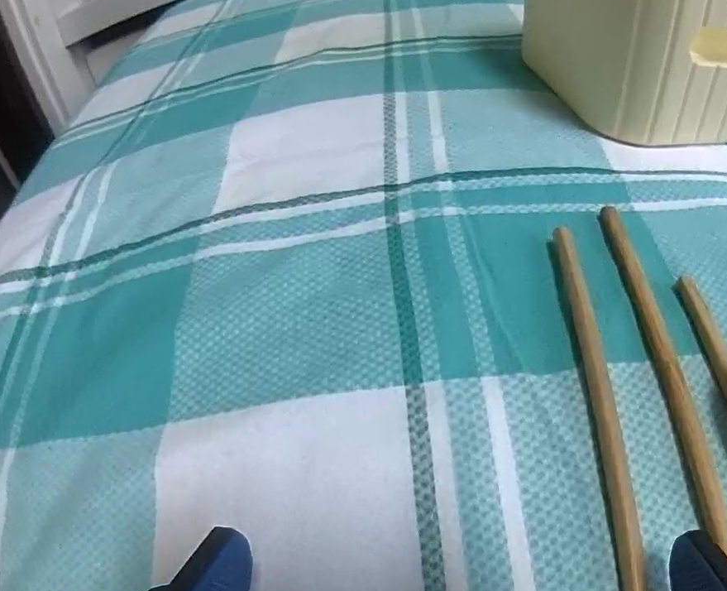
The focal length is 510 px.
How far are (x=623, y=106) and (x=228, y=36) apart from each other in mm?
339

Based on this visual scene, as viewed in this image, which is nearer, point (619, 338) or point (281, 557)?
point (281, 557)

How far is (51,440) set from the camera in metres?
0.15

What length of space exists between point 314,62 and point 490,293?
22.7 cm

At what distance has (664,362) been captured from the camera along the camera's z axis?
130mm

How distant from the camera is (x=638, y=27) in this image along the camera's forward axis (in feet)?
0.56

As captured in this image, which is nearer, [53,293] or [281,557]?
[281,557]

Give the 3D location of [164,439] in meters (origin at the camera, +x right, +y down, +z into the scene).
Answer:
(-0.063, 0.041, 0.146)

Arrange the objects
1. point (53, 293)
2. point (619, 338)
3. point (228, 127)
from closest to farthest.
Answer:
point (619, 338), point (53, 293), point (228, 127)

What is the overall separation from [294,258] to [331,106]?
4.59 inches

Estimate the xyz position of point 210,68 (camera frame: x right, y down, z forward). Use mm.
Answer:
(-119, -173, 347)

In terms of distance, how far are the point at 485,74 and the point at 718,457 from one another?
23.3 centimetres

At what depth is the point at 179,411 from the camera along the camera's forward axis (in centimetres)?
15.2

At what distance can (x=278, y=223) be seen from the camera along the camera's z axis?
20.2 centimetres

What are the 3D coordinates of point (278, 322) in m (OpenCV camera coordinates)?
(-0.028, 0.008, 0.168)

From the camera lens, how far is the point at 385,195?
203 mm

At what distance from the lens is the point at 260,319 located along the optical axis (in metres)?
0.17

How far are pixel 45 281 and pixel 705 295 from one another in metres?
0.28

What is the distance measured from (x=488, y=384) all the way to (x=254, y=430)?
0.07 m

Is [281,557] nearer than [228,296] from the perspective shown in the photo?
Yes

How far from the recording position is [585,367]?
5.32 inches

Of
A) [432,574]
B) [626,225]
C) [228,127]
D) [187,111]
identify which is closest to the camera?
[432,574]

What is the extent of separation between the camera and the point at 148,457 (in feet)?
0.47
